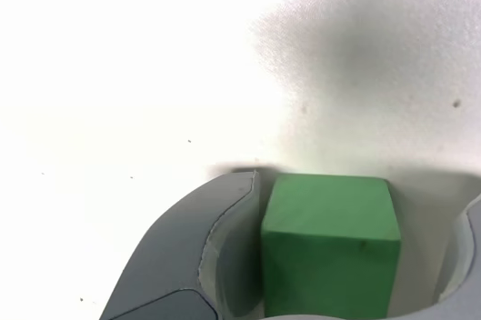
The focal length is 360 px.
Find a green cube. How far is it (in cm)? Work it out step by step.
Position in the image: (333, 235)
Edge pixels: (261, 244), (399, 249)
Size in pixels = √((399 - 261)² + (249 - 244)²) = 138 px
Real size ≈ 4.0 cm
Distance from the camera = focal length · real size / size in pixels = 360 · 4.0 / 138 = 10.4 cm
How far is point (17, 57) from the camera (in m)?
0.13
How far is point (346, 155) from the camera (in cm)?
12.9
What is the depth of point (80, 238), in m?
0.18
